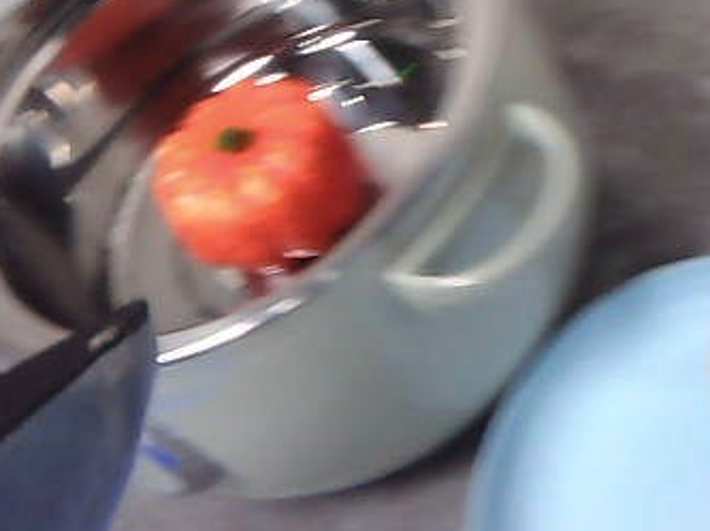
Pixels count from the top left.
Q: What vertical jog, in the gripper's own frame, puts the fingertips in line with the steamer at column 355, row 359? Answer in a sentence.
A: Viewed through the wrist-mounted camera, the steamer at column 355, row 359 is displaced vertically from the gripper's boresight by 0.102m down.
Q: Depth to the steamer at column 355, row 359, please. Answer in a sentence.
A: Seen from the camera, the steamer at column 355, row 359 lies at a depth of 0.304m.
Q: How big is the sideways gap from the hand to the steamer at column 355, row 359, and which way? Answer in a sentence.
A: The left/right displacement of the steamer at column 355, row 359 relative to the tool tip is 0.026m to the left.
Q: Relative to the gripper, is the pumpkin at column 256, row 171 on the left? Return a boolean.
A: True
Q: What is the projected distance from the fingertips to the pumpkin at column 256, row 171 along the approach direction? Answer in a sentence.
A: Counting only the direction the gripper points, the pumpkin at column 256, row 171 is ahead of the jaw tips by 0.214m.
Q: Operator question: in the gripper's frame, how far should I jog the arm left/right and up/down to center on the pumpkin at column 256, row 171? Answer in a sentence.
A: To center the pumpkin at column 256, row 171 on the tool axis, the gripper moves 0.067m to the left and 0.068m down.
